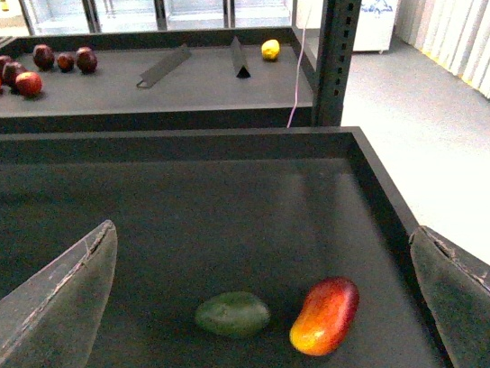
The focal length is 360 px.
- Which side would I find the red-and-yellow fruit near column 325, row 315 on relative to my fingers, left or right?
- Right
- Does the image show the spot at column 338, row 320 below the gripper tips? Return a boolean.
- True
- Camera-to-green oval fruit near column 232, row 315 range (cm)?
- 46.5 centimetres
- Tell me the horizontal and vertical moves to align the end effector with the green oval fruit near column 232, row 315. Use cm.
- Left by 1.1 centimetres, then down by 34.2 centimetres
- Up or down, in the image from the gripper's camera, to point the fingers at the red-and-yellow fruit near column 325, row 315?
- Down
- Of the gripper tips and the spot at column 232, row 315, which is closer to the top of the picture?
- The gripper tips
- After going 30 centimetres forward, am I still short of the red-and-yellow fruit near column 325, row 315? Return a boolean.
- False
